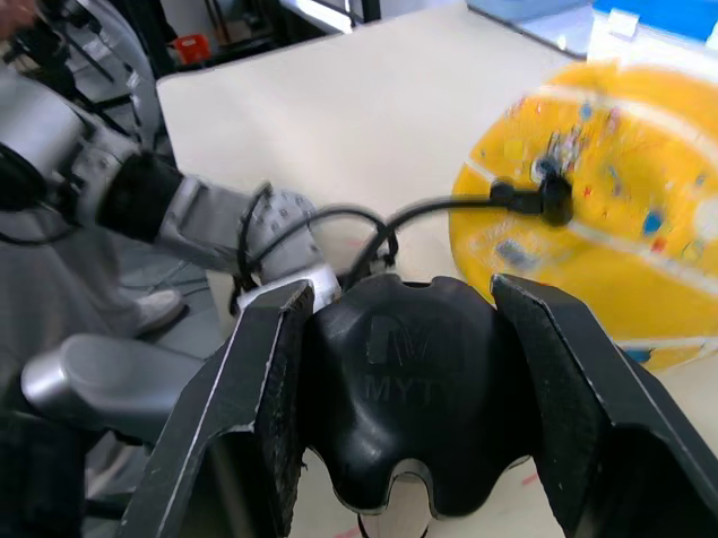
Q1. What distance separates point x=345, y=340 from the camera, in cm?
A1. 7.8 centimeters

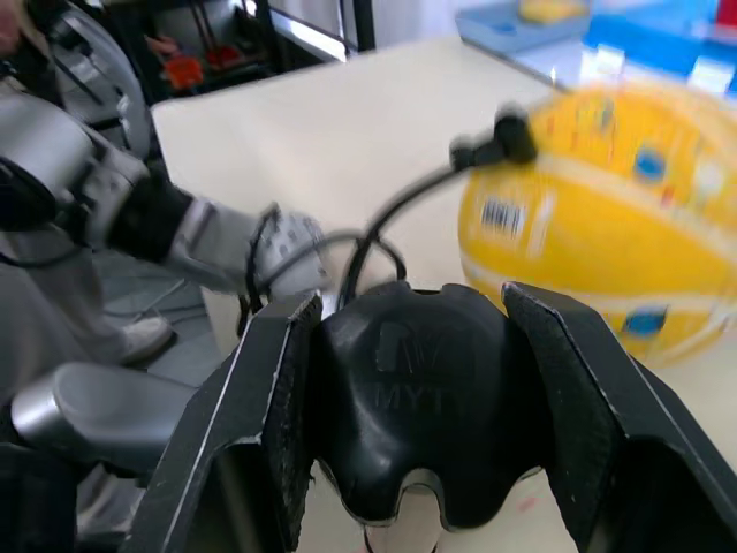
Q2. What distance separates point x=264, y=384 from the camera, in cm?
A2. 6.4 centimeters

